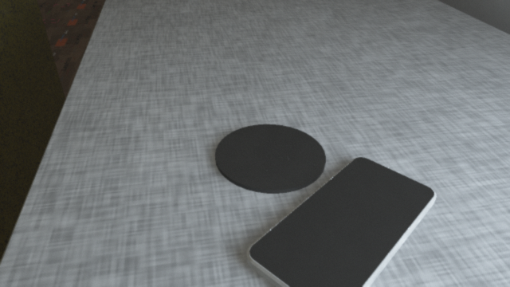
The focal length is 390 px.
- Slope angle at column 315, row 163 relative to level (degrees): 0
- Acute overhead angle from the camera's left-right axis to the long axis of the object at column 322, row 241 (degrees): 48
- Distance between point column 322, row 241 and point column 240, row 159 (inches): 5
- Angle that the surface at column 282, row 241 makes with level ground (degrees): 0
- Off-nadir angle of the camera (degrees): 55
